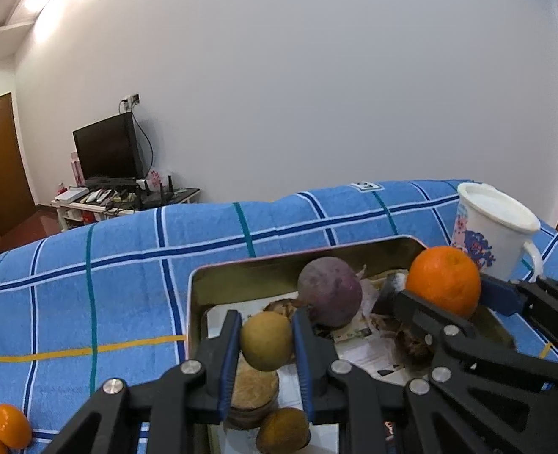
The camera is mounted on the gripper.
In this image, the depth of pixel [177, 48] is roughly one thousand one hundred twelve millimetres.
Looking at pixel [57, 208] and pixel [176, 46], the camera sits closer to pixel [176, 46].
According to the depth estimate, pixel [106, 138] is one thousand three hundred seventy-eight millimetres from the camera.
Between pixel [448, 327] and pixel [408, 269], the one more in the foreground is pixel [448, 327].
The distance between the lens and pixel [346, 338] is one hundred seventy-eight millimetres.
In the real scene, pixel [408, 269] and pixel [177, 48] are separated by one thousand five hundred thirty-three millimetres, point to point.
